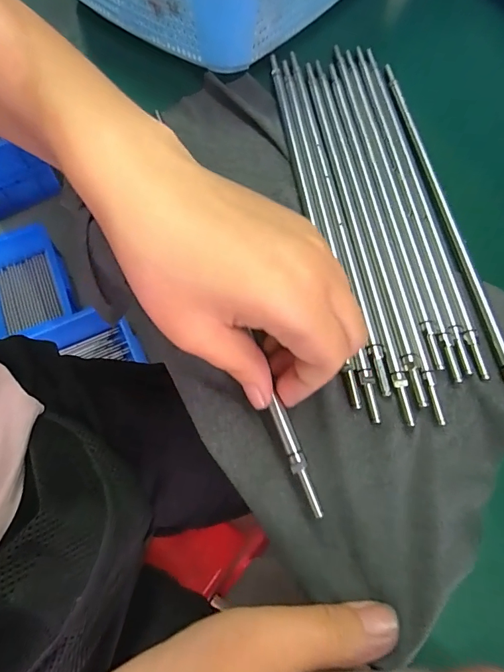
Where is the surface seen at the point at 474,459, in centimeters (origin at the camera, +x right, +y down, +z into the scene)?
(10.9, 6.0, 19.4)

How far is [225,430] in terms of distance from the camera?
194mm

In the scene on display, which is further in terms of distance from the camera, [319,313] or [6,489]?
[6,489]

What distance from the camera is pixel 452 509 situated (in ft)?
0.599

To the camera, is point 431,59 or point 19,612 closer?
point 19,612

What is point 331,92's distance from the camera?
29.7 centimetres

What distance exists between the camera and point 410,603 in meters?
0.163

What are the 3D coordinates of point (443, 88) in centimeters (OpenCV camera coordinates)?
(22.5, -29.1, 46.9)

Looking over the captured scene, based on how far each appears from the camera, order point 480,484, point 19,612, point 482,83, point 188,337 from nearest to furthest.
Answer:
point 188,337
point 480,484
point 19,612
point 482,83

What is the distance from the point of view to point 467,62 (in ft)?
1.399

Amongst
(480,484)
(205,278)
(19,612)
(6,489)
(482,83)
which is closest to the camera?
(205,278)

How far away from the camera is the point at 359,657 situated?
151 mm

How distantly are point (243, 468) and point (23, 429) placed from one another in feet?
0.669

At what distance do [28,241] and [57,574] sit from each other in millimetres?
959

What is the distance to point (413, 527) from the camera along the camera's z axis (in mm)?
177

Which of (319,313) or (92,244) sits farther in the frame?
(92,244)

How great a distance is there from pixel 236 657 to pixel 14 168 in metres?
1.144

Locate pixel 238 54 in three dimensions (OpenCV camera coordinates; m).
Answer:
(-0.010, -0.211, 0.303)

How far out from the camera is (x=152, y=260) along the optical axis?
0.142 meters

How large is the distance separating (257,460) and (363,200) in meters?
0.171

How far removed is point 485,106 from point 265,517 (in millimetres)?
494

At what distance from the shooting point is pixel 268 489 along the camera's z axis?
185 millimetres

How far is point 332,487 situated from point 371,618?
5.0cm
